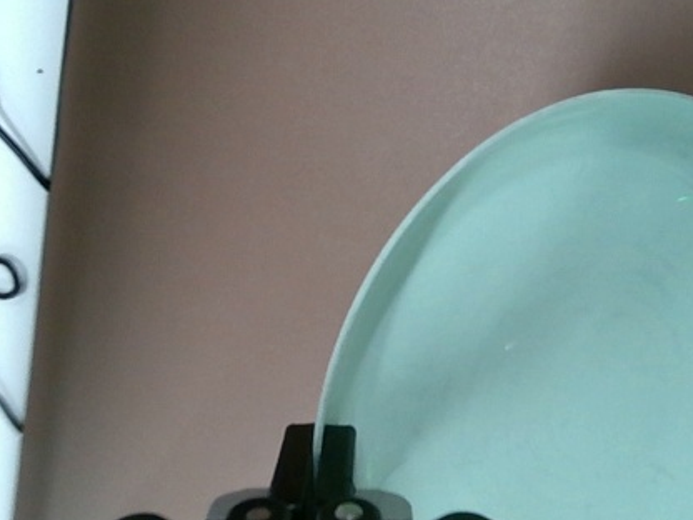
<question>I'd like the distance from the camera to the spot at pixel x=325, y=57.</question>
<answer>Approximately 35.0cm.</answer>
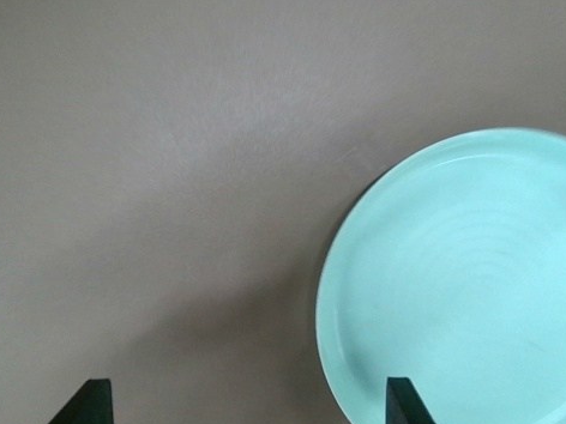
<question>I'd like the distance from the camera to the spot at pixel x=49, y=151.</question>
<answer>Approximately 23.4cm.</answer>
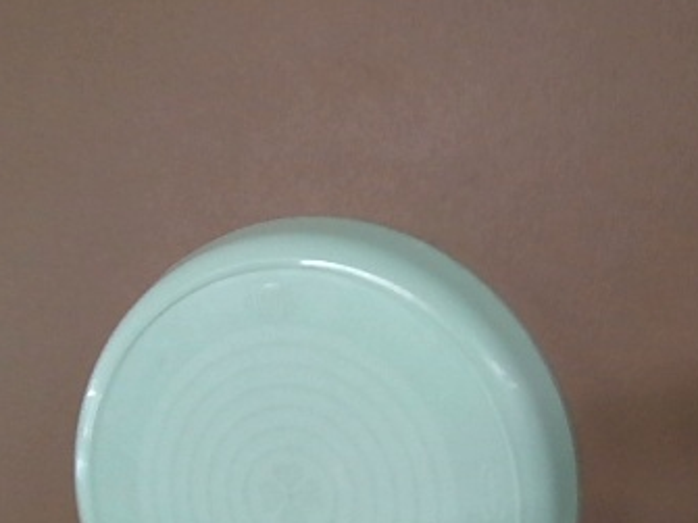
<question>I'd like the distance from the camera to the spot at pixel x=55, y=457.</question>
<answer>Approximately 31.9cm.</answer>
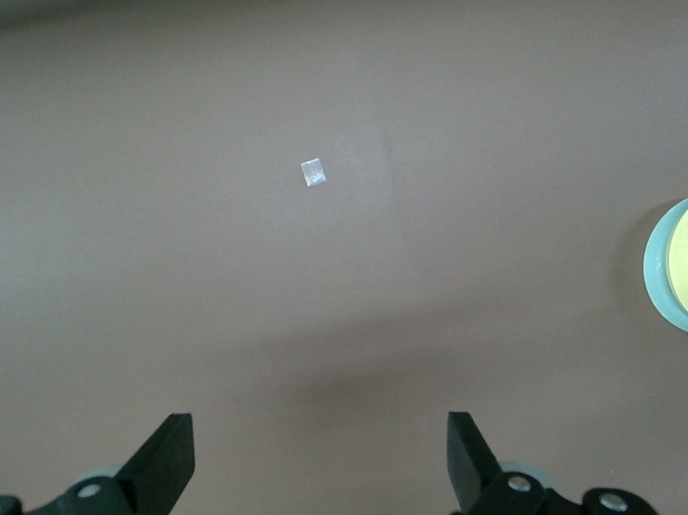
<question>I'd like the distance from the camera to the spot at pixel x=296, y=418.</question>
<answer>Approximately 54.6cm.</answer>
